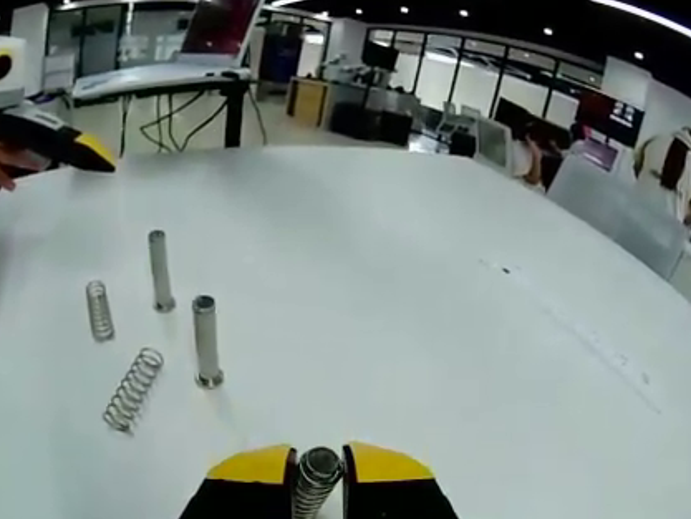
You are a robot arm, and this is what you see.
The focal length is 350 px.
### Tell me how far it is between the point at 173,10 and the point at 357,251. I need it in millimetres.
I'd say 6016 millimetres.

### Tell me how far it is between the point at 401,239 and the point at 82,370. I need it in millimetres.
I'd say 339 millimetres.

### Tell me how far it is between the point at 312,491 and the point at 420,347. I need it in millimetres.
I'd say 159 millimetres.

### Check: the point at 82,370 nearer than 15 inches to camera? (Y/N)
Y

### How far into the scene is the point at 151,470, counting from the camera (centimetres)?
That's 13 centimetres.

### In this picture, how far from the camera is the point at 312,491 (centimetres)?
About 10 centimetres.

